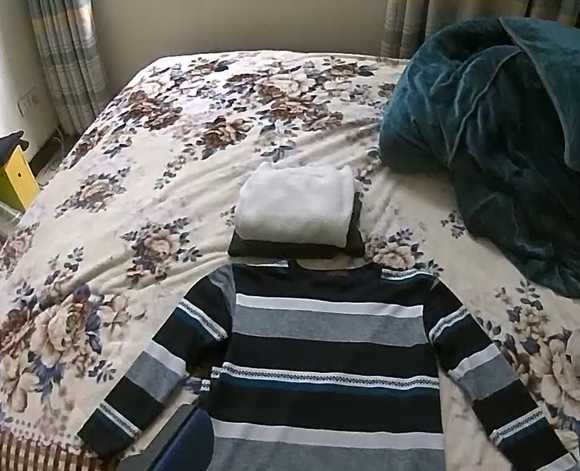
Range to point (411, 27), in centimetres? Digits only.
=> 174.6
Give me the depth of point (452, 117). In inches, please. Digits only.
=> 45.8
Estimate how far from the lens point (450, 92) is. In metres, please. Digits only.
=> 1.217
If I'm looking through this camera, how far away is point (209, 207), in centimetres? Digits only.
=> 124.3
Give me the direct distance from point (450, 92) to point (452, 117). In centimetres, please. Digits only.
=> 11.2
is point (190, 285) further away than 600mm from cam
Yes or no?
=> yes
